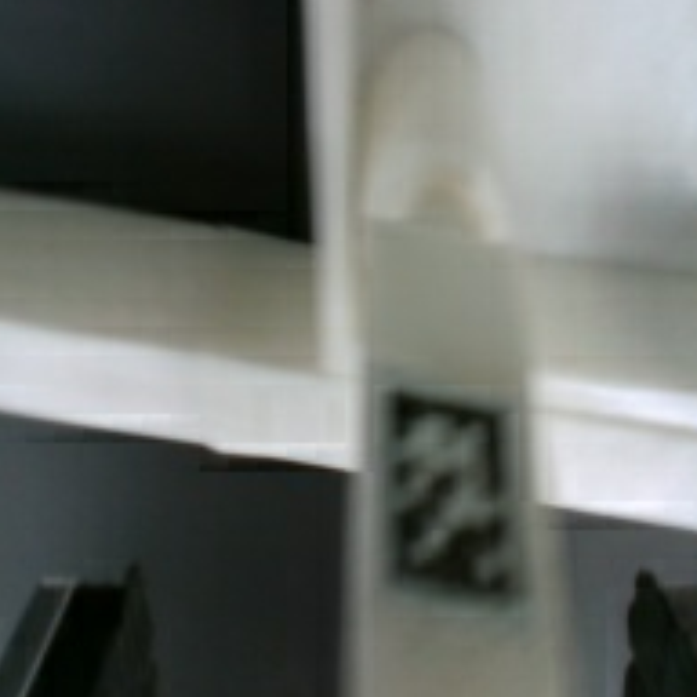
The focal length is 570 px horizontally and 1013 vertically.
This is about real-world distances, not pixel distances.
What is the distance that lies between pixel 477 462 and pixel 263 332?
2.97 inches

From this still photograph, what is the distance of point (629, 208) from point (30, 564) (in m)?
0.252

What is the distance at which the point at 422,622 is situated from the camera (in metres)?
0.087

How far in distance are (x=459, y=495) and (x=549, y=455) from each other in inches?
2.76

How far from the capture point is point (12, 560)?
0.258m

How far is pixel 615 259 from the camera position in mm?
160

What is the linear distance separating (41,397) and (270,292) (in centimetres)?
6.5

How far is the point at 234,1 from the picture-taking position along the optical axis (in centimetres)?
14.1

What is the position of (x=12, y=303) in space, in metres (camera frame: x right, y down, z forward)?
(-0.090, -0.007, 0.155)

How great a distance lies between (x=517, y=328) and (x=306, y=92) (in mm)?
71

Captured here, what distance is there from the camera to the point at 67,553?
0.828ft

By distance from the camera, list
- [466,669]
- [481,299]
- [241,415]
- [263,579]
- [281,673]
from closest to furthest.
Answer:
[466,669]
[481,299]
[241,415]
[263,579]
[281,673]

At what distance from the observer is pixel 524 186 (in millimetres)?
153

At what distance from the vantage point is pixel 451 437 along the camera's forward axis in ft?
0.320

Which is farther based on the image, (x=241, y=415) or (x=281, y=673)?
(x=281, y=673)

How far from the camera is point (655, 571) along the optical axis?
0.725 ft

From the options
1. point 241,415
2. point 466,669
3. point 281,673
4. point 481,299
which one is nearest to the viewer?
point 466,669

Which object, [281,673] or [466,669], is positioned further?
[281,673]

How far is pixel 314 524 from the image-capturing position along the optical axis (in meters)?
0.228

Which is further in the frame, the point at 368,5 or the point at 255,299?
the point at 255,299

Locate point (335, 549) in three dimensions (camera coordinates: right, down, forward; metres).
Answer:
(-0.005, 0.046, 0.233)

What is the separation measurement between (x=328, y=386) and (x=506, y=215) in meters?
0.056

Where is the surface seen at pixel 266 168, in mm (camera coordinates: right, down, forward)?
(-23, -29, 161)
